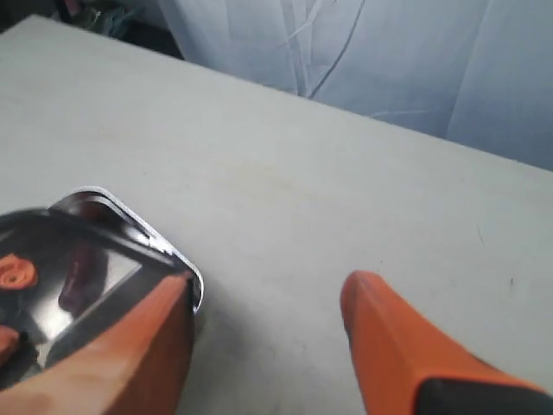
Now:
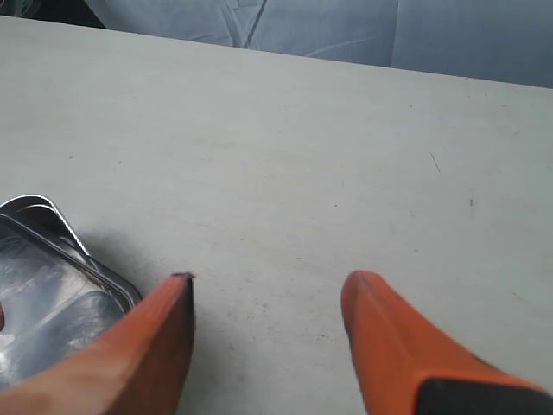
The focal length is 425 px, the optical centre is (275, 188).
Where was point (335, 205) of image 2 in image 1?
[380, 259]
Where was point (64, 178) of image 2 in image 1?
[134, 189]
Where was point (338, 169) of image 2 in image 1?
[386, 225]
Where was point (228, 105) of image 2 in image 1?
[290, 149]
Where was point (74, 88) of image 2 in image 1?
[154, 111]
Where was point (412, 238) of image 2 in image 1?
[451, 304]
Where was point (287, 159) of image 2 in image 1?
[339, 208]
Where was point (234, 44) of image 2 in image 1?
[299, 95]
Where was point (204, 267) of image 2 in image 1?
[249, 294]
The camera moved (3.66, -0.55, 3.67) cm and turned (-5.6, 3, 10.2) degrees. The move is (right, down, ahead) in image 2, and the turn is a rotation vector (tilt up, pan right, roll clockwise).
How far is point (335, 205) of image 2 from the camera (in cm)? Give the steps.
Match in image 1: (380, 259)
Lens distortion: small
Without the rotation = (380, 259) rotated by (5.6, -3, -10.2) degrees = (363, 199)
Parallax in x = 363 − 335 = 28 px
Pixels from centre = 363 − 275 = 88 px
Depth = (focal length × move right − pixels from centre × move ahead) / parallax = (425 × 3.66 − 88 × 3.67) / 28 = (1555.5 − 322.96) / 28 = 1232.54 / 28 = 44.0 cm
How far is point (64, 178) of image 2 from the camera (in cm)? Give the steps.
Match in image 1: (134, 189)
Lens distortion: small
Without the rotation = (134, 189) rotated by (5.6, -3, -10.2) degrees = (107, 175)
Parallax in x = 107 − 64 = 43 px
Pixels from centre = 107 − 275 = -168 px
Depth = (focal length × move right − pixels from centre × move ahead) / parallax = (425 × 3.66 − (-168) × 3.67) / 43 = (1555.5 − (-616.56)) / 43 = 2172.06 / 43 = 50.5 cm
